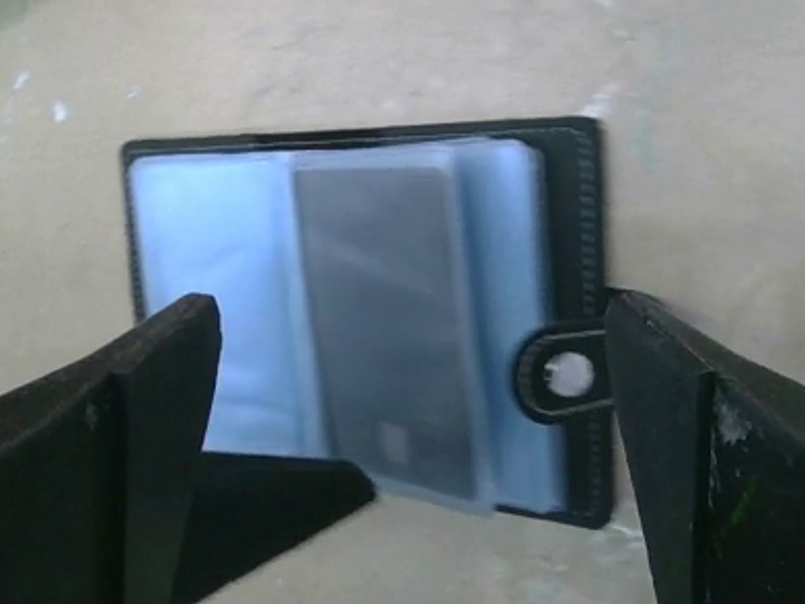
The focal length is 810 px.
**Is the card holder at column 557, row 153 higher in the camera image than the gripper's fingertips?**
yes

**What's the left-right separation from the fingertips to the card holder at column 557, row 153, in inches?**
1.3 in right

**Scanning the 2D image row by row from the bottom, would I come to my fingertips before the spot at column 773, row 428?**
no

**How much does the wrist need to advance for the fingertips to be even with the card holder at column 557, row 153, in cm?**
roughly 5.2 cm

